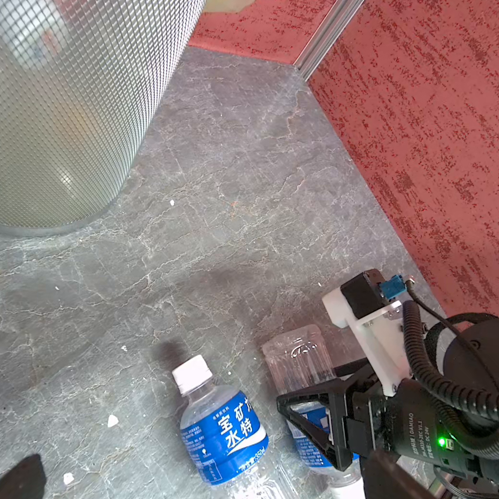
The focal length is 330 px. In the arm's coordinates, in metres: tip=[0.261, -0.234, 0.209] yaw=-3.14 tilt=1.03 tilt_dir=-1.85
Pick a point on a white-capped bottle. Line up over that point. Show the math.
White-capped bottle: at (224, 436)
Spot straight below the gripper: (89, 478)
Error right in the image ≈ 0.087 m
Error up in the image ≈ 0.026 m
Image right, in the arm's axes = (cos(yaw), sin(yaw)) = (cos(-3.14), sin(-3.14)) = (-1.000, -0.002)
Image up, in the arm's axes = (-sin(yaw), cos(yaw)) = (0.002, -1.000)
Move = error right × image right + error up × image up = 0.087 × (-1.000, -0.002) + 0.026 × (0.002, -1.000) = (-0.087, -0.026) m
New position = tip + move = (0.261, -0.234) + (-0.087, -0.026) = (0.174, -0.260) m
Distance to move = √((-0.087)² + (-0.026)²) = 0.091 m
Lined up before the move (within 0.02 m)? 0.091 ≥ 0.02, so no
